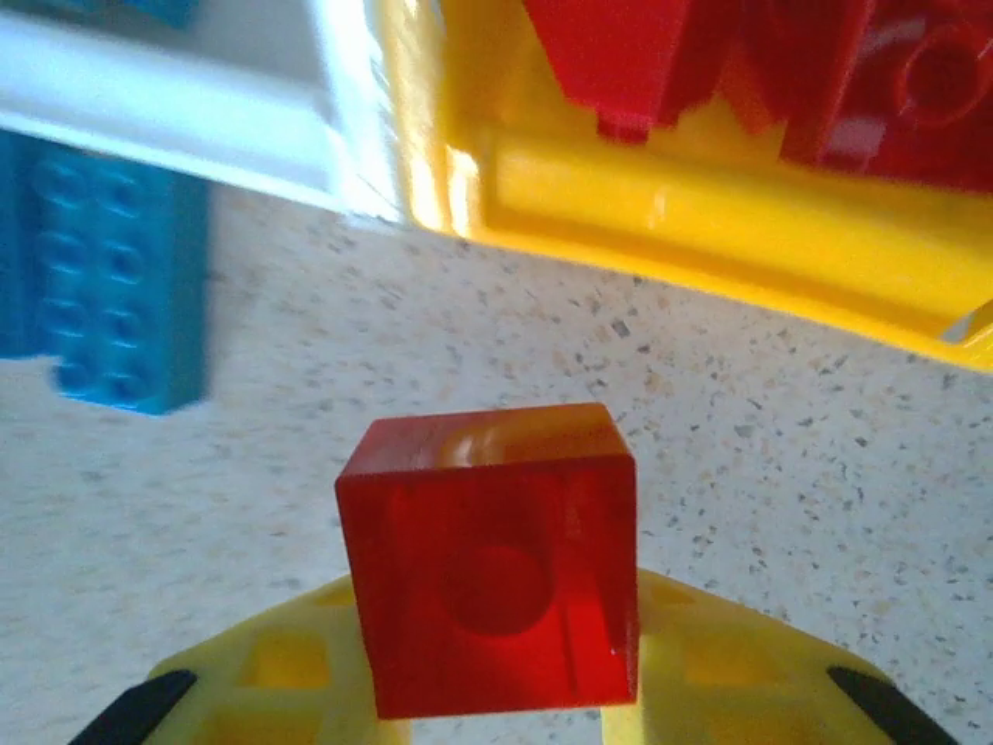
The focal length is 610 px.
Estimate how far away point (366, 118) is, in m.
0.099
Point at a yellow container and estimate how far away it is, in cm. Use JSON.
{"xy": [508, 166], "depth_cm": 10.6}
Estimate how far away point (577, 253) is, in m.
0.117
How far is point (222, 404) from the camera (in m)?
0.176
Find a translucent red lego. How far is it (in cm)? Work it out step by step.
Position in the image: (487, 520)
Edges: (353, 572), (633, 552)
Span in pixels = √((633 - 353)² + (572 - 552)²) = 281 px
Real span ≈ 3.2 cm
Distance = focal length · real span / span in pixels = 610 · 3.2 / 281 = 6.9 cm
